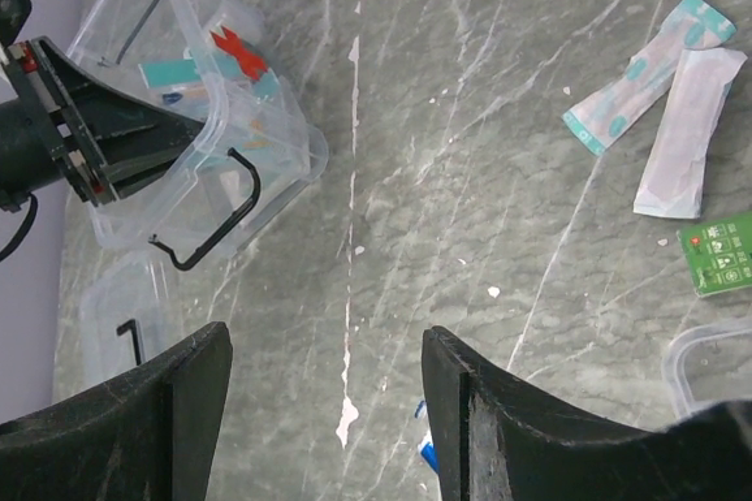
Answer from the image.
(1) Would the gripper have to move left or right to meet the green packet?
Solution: Right
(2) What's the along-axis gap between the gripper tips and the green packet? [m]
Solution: Approximately 0.083 metres
